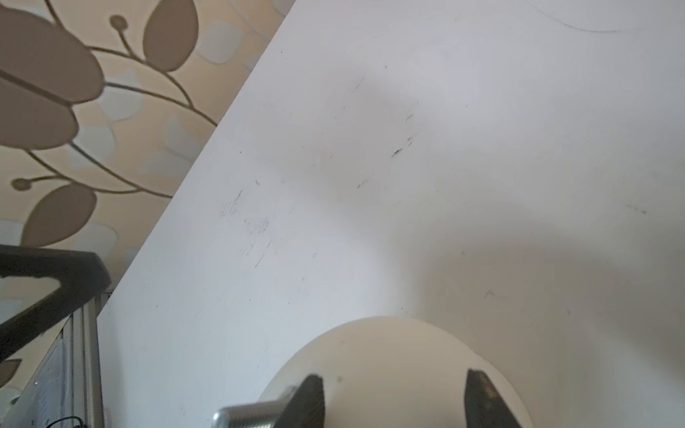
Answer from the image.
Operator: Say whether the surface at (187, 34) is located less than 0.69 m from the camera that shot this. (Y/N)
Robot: Y
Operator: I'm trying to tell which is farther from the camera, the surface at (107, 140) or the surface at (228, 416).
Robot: The more distant is the surface at (107, 140).
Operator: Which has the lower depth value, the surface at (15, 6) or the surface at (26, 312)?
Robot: Going with the surface at (26, 312).
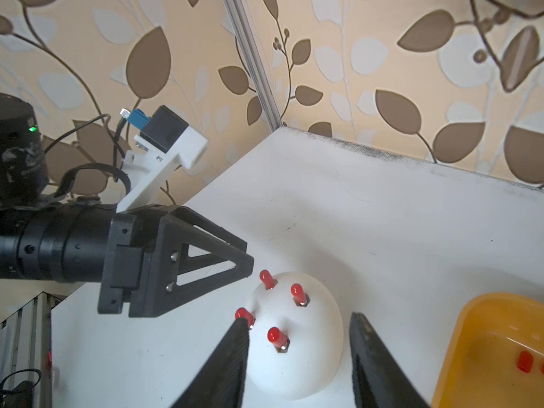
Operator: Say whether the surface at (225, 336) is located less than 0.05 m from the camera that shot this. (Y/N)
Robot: N
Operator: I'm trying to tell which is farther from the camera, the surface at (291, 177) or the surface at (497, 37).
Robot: The more distant is the surface at (291, 177).
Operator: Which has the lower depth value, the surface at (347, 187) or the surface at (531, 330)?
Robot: Going with the surface at (531, 330).
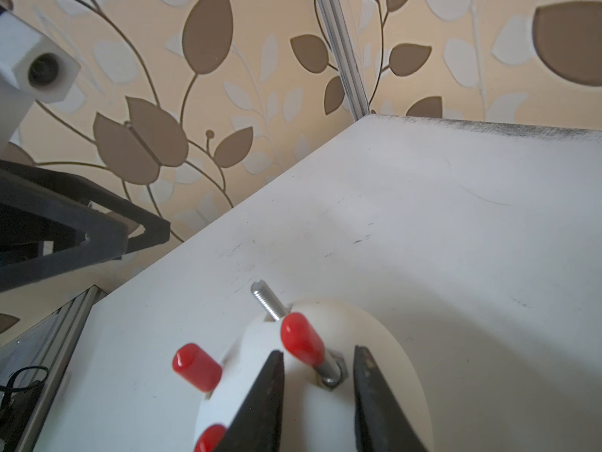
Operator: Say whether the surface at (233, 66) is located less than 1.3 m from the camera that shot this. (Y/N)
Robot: Y
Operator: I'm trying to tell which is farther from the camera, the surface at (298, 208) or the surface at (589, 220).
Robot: The more distant is the surface at (298, 208).
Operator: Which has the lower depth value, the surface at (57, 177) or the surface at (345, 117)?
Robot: Going with the surface at (57, 177).
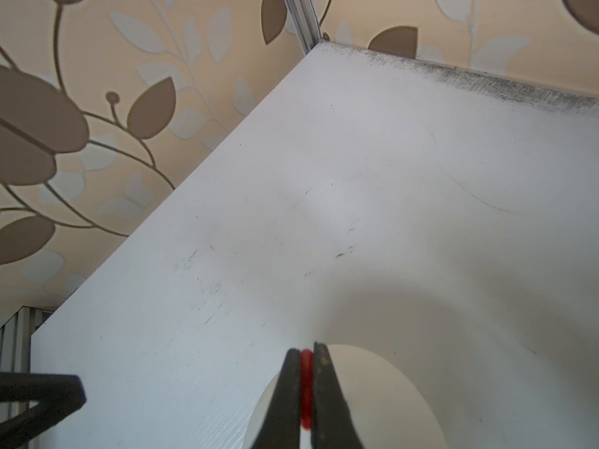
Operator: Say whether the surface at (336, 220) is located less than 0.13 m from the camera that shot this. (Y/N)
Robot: N
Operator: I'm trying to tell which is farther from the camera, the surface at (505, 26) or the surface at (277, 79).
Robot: The more distant is the surface at (277, 79).
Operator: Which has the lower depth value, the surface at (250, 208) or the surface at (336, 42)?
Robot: Going with the surface at (250, 208).
